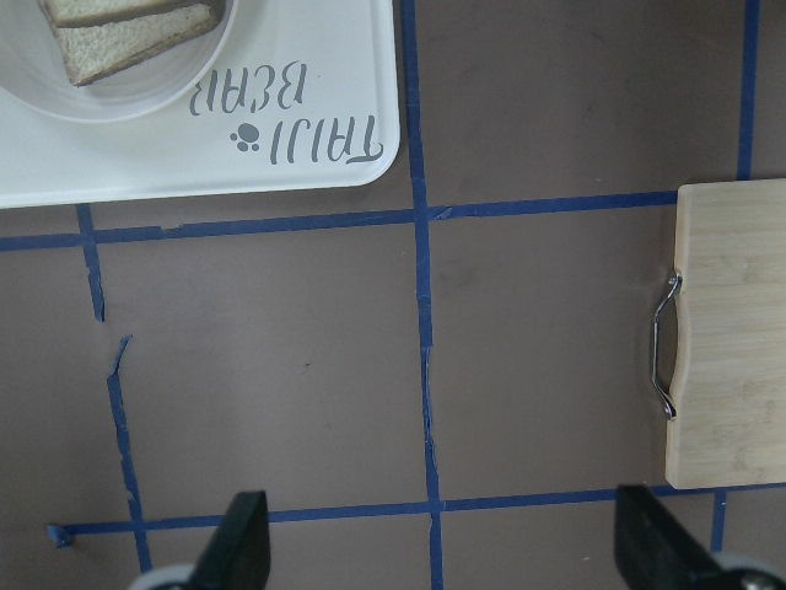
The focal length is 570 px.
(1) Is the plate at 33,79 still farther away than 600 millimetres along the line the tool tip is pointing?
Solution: No.
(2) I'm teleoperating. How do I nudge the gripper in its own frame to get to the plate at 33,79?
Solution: Left by 26.6 centimetres, up by 18.1 centimetres, forward by 25.7 centimetres.
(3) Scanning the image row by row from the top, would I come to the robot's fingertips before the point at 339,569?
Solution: Yes.
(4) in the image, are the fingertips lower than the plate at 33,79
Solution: Yes.
